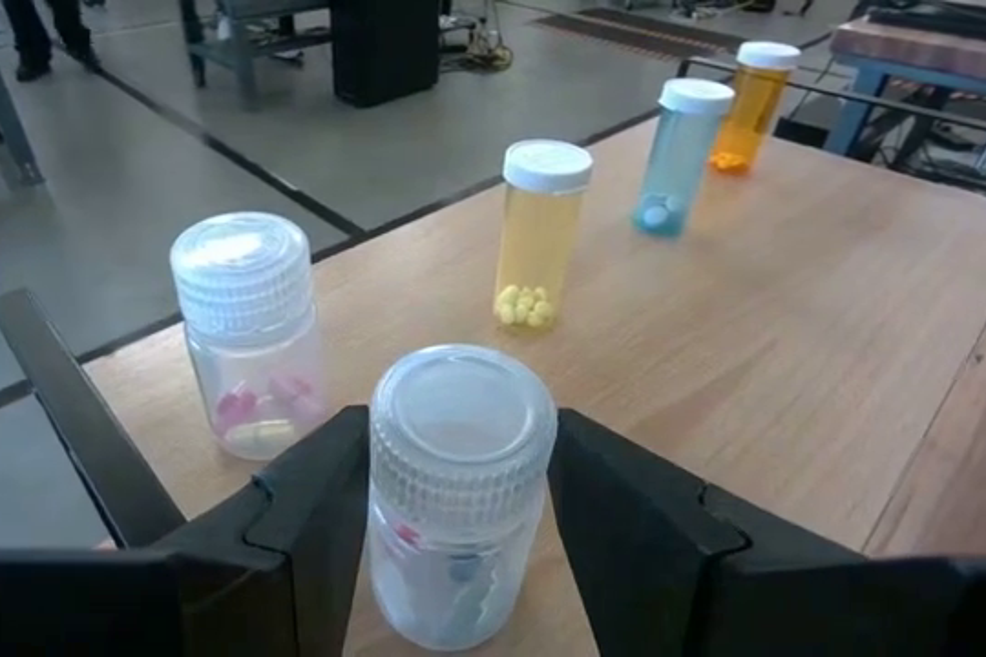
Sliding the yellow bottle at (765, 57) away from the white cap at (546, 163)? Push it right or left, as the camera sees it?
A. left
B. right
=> B. right
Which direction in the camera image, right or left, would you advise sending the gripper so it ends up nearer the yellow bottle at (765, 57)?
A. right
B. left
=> A. right
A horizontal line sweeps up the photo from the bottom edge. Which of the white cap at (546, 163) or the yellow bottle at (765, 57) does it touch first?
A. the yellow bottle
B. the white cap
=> B. the white cap
